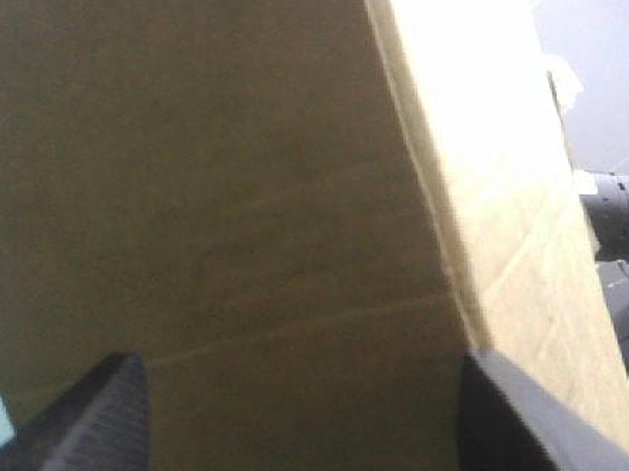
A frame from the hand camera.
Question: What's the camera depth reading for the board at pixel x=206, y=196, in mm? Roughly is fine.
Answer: 126 millimetres

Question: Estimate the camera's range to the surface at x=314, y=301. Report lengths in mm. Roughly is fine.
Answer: 125 millimetres

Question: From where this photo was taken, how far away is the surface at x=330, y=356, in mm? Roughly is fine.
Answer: 127 millimetres

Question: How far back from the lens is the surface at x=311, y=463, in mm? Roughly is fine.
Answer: 134 millimetres

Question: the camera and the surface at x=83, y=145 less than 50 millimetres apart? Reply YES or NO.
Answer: NO

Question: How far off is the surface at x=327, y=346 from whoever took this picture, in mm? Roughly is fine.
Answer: 127 millimetres

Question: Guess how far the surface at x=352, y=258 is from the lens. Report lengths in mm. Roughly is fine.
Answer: 122 millimetres

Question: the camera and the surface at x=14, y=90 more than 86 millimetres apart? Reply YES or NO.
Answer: YES

